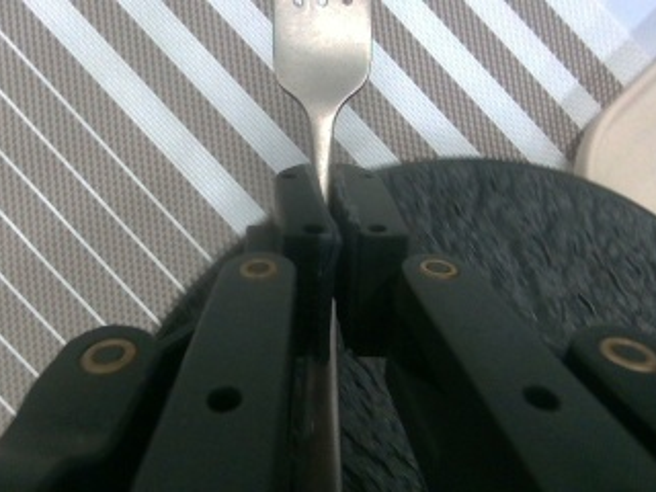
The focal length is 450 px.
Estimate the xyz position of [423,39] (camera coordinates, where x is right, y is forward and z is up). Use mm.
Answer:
(32, 155, 71)

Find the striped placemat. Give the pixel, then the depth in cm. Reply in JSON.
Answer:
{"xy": [13, 154], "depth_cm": 13.2}

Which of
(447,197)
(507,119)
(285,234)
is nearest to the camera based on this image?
(285,234)

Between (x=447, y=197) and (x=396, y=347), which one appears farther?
(x=447, y=197)

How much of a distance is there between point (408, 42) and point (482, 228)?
0.070 meters

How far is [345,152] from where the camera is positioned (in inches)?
5.85

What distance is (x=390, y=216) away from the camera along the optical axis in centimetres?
9.0

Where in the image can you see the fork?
[324, 62]

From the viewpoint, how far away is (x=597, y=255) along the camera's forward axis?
0.454 feet

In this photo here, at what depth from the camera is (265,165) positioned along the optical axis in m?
0.144

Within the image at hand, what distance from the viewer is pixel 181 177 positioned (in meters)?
0.140

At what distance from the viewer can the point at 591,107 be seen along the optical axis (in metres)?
0.163

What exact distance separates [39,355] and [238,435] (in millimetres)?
115

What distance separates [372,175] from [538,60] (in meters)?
0.097

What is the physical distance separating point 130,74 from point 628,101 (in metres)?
0.168

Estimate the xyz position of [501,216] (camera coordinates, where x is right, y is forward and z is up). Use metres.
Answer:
(0.050, 0.134, 0.009)

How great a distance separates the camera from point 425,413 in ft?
0.244

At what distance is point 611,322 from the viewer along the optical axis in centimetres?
14.0

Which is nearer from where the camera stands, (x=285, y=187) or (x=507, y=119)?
(x=285, y=187)

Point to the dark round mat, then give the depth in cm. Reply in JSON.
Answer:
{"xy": [564, 269], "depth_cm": 13.8}
